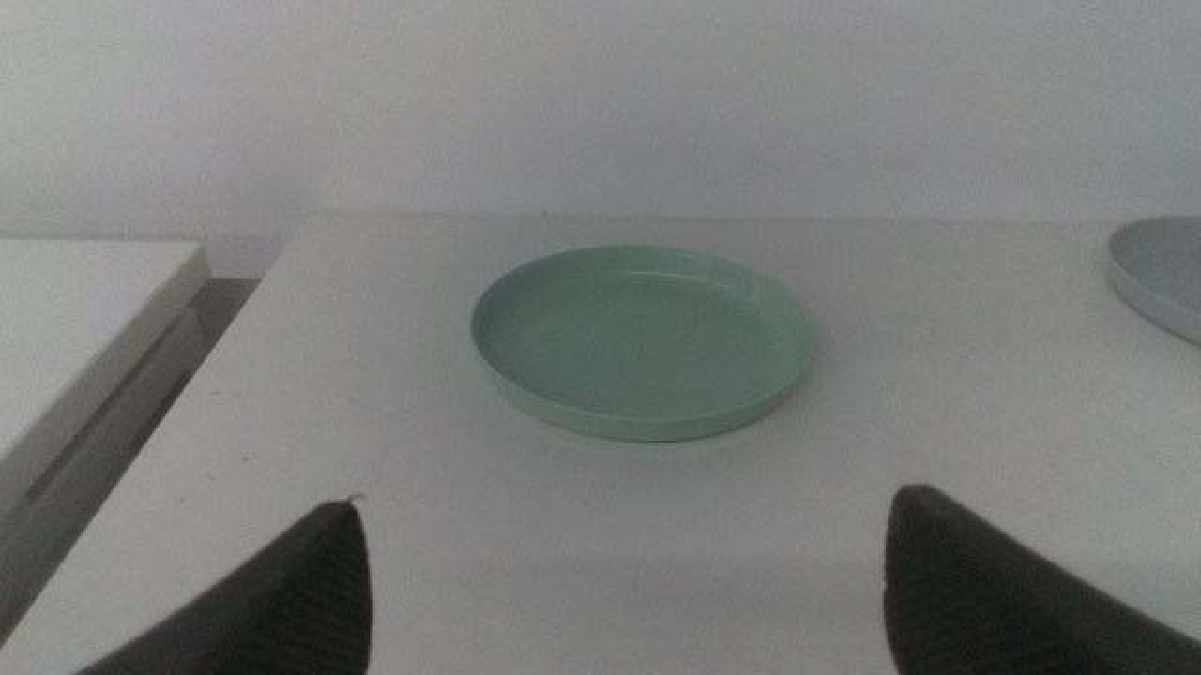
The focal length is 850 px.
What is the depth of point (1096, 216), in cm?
64.7
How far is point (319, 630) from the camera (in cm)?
10.0
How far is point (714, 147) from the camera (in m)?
0.613
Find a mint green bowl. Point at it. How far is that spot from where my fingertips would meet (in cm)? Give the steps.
Where the fingertips would meet: pixel (627, 559), depth ~ 11.9 cm
Mint green bowl: pixel (648, 344), depth ~ 47.7 cm
Forward = object depth - fingertip depth = 47.7 - 11.9 = 35.8 cm
Right of the fingertips ~ 2.4 cm
Down from the fingertips ~ -2.8 cm
Total distance = sqrt(forward**2 + right**2 + down**2) = sqrt(35.8**2 + 2.4**2 + (-2.8)**2) = 36.0 cm
